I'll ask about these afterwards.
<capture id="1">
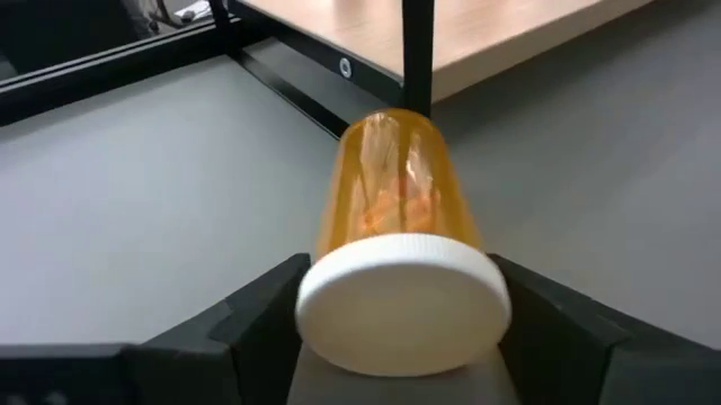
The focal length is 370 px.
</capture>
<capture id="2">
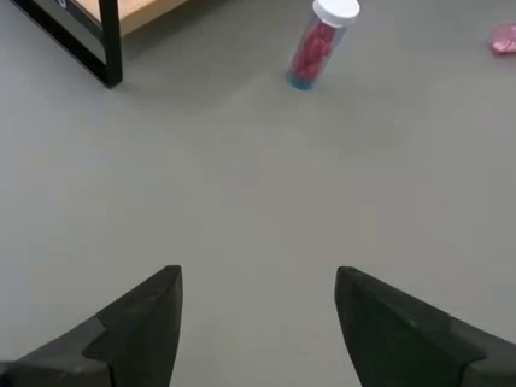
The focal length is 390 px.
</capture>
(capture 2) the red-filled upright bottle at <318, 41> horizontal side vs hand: right
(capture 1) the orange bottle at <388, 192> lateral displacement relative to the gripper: 0.4 cm to the left
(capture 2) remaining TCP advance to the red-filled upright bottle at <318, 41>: 16.6 cm
